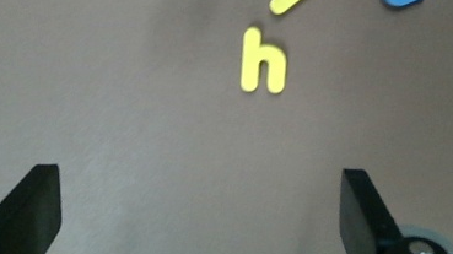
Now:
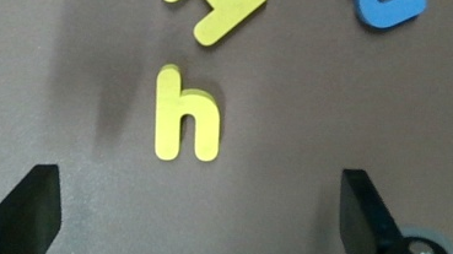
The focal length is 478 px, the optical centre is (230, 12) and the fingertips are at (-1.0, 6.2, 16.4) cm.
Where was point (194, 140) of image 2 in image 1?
[267, 78]
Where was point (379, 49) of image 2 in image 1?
[396, 21]
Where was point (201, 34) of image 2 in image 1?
[275, 7]
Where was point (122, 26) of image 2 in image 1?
[220, 0]
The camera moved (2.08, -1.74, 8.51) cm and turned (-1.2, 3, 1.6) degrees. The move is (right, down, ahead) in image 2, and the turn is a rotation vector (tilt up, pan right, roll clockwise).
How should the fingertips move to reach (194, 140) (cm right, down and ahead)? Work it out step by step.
Match in image 1: (267, 78)
Lens distortion: small
With the camera's turn undone = (267, 78) rotated by (1.2, -3, -1.6) degrees = (244, 67)
Parallax in y = 67 - 140 = -73 px
Pixels from centre = 67 - 12 = 55 px
Depth = (focal length * move down - pixels from centre * move ahead) / parallax = (478 * (-1.74) - 55 * 8.51) / (-73) = (-831.72 - 468.05) / (-73) = -1299.77 / (-73) = 17.8 cm
Right of the camera = (x - centre x) * depth / focal length = (194 - 230) * 17.8 / 478 = -1.3 cm
Down from the camera = (y - centre y) * depth / focal length = (140 - 12) * 17.8 / 478 = 4.8 cm
Offset = (right, down, depth) - fingertips = (-1.3, 4.8, 17.8) - (-1.0, 6.2, 16.4) = (-0.3, -1.4, 1.4) cm
Would closing now pinch that exact spot? maybe
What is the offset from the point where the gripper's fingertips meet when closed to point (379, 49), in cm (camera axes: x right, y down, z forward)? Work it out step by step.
Match in image 1: (396, 21)
Lens distortion: small
With the camera's turn undone = (396, 21) rotated by (1.2, -3, -1.6) degrees = (368, 7)
Parallax in y = 7 - 49 = -42 px
Pixels from centre = 7 - 12 = -5 px
Depth = (focal length * move down - pixels from centre * move ahead) / parallax = (478 * (-1.74) - (-5) * 8.51) / (-42) = (-831.72 - (-42.55)) / (-42) = -789.17 / (-42) = 18.8 cm
Right of the camera = (x - centre x) * depth / focal length = (379 - 230) * 18.8 / 478 = 5.9 cm
Down from the camera = (y - centre y) * depth / focal length = (49 - 12) * 18.8 / 478 = 1.5 cm
Offset = (right, down, depth) - fingertips = (5.9, 1.5, 18.8) - (-1.0, 6.2, 16.4) = (6.9, -4.7, 2.4) cm
Would closing now pinch that exact spot? no
